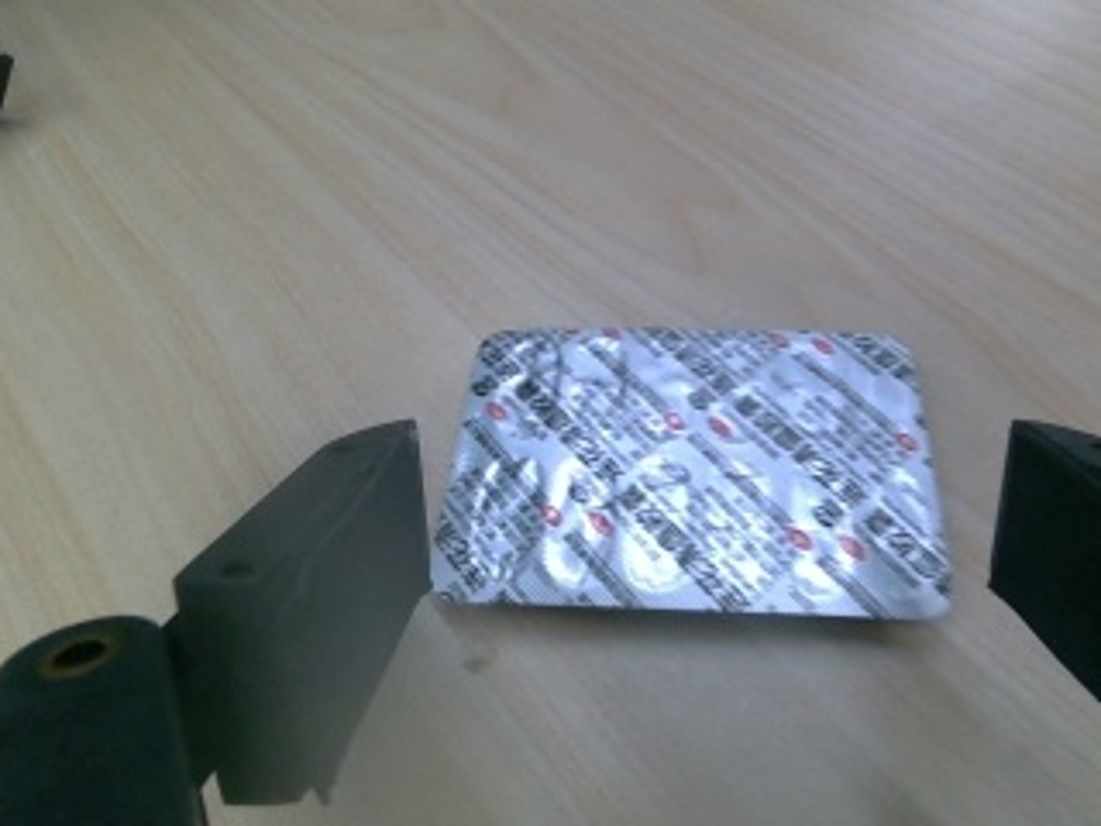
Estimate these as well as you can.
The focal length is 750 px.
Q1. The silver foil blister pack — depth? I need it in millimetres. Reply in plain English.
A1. I'd say 132 mm.

